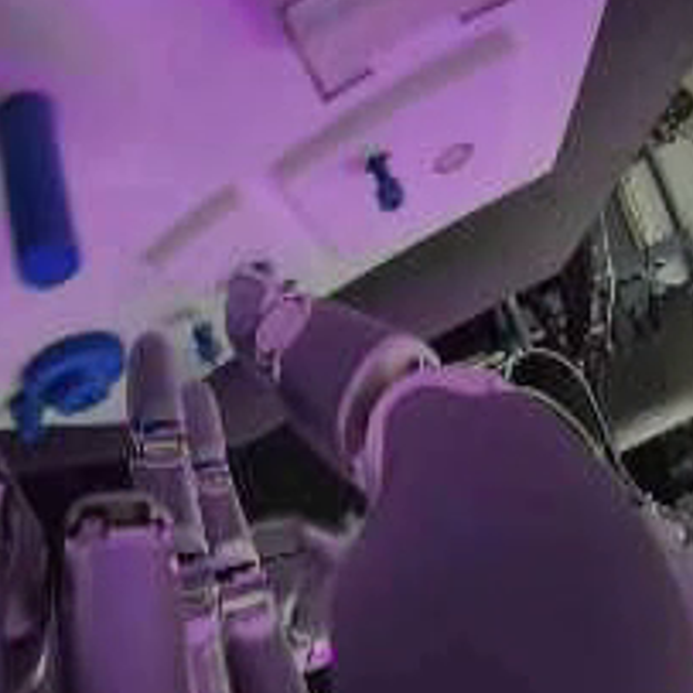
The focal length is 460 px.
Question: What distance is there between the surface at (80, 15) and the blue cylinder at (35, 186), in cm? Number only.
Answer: 3.8

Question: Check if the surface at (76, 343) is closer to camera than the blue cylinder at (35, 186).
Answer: No

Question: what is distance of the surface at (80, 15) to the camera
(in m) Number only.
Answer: 0.096

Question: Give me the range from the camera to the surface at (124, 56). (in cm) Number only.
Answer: 11.4

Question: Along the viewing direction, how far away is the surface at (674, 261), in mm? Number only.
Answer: 1352

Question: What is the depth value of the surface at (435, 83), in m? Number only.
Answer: 0.184

